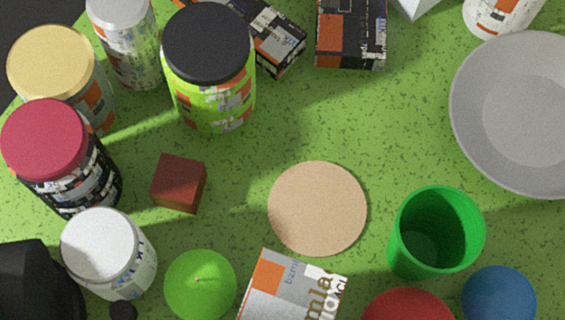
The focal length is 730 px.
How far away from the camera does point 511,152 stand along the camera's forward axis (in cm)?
70.3

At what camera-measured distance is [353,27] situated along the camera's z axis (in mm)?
713

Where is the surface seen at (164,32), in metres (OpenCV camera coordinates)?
(-0.098, -0.105, 0.601)

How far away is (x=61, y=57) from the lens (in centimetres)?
60.7

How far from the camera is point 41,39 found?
61.2 centimetres

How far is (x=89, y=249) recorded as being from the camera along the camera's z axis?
563 millimetres

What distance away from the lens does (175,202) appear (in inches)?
25.48

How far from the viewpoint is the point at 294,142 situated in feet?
2.313

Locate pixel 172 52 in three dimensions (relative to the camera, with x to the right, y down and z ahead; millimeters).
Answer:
(-91, -88, 596)

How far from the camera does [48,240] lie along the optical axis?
0.669 metres

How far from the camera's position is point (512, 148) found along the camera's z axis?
27.71 inches

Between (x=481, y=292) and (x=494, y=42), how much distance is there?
0.830 ft

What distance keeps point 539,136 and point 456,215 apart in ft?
0.529

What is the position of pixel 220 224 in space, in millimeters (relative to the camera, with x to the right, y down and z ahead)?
(-58, 60, 678)

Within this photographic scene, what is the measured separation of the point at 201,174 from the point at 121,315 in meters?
0.140
